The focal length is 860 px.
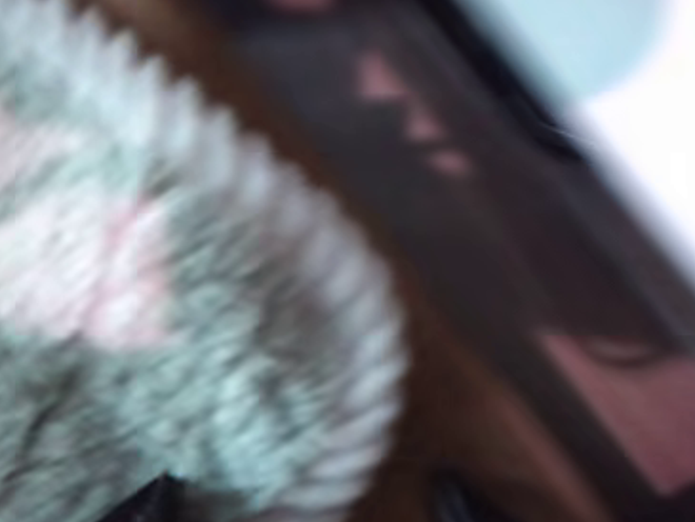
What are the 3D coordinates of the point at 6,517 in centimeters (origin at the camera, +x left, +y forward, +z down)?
(5.6, 13.6, 4.2)

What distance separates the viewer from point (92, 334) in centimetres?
12.8

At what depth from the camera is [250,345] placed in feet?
0.41

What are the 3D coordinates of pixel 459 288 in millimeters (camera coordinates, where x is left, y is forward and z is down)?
(-16, 128, 4)

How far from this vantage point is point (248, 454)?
128 millimetres

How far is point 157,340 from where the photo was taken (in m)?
0.13

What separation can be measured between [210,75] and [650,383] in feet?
0.25

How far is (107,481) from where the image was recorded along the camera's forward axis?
0.13 meters

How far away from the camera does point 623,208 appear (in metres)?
0.12

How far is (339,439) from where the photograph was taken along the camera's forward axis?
12.8 centimetres

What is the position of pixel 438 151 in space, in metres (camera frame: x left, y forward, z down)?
(-0.013, 0.125, -0.015)

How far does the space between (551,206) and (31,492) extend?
0.09 m

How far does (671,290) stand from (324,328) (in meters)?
0.05

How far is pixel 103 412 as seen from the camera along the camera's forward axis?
131 mm

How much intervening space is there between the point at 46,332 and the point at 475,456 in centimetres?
6.8

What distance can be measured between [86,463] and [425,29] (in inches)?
3.27

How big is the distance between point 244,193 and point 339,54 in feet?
0.08

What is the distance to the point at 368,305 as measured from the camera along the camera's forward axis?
0.13 meters
